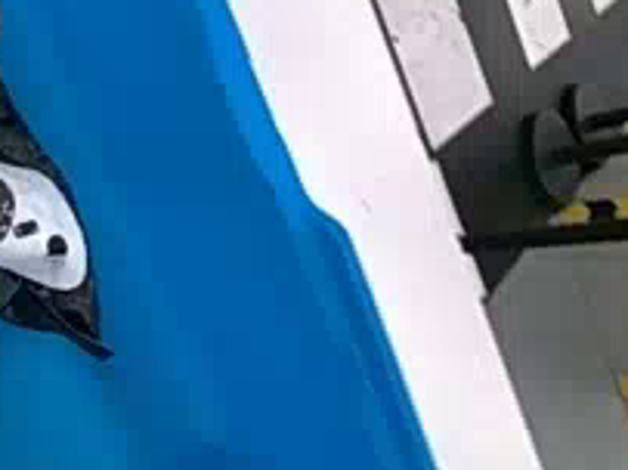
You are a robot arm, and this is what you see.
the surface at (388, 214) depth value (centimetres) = 36.2
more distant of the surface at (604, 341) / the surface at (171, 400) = surface at (604, 341)
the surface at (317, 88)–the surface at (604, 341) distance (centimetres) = 239.1
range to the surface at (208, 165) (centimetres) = 20.7
